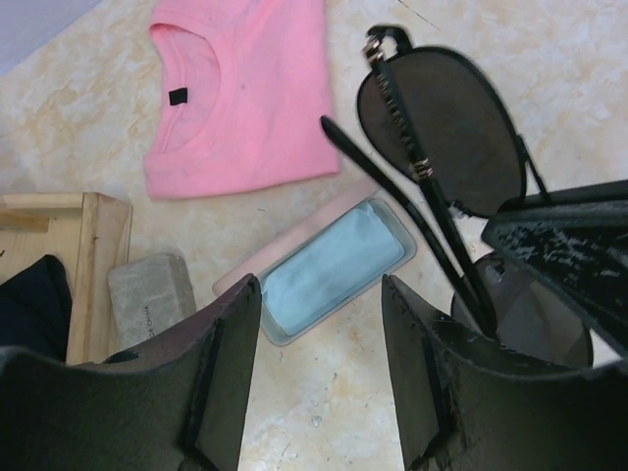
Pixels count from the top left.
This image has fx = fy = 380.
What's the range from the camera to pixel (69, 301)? ~15 in.
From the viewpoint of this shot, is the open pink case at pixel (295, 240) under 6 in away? Nope.
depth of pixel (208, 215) ~16 in.
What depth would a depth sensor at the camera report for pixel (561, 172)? ~14 in.
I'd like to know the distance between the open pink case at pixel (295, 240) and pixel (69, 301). ~10 in.
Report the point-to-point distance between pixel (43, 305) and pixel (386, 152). ~16 in.
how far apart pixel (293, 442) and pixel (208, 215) ~9 in.
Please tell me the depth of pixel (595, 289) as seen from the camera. ~4 in.
